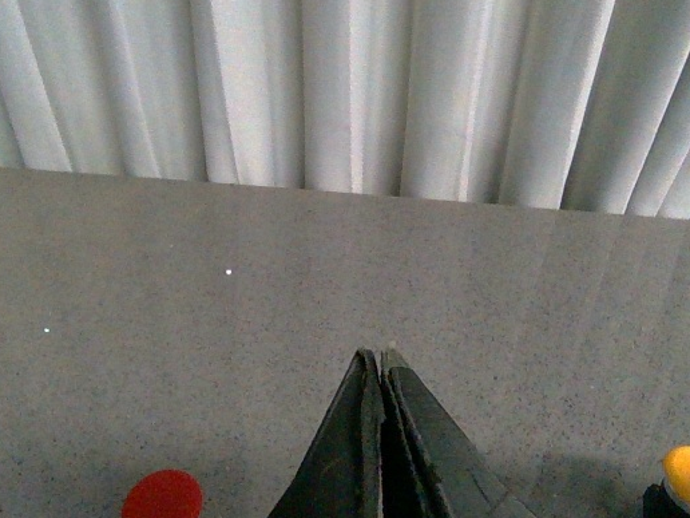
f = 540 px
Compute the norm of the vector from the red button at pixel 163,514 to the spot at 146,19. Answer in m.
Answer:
About 0.571 m, straight-line.
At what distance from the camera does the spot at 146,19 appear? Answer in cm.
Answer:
Roughly 61.3 cm.
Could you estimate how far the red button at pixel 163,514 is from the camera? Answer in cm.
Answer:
Somewhere near 22.8 cm.
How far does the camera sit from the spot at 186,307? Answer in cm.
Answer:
About 48.5 cm from the camera.
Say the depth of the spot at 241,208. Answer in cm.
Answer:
I'd say 66.6 cm.
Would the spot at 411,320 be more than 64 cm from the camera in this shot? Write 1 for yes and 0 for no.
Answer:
0
